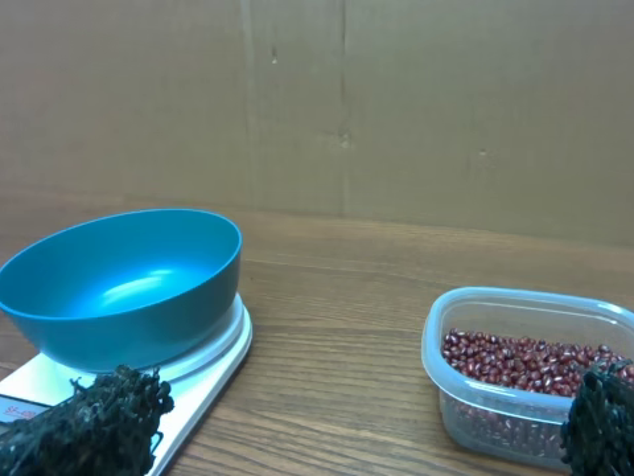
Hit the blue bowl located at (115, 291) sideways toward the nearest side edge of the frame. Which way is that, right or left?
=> Left.
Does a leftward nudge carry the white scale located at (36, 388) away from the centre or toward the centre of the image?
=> Away from the centre.
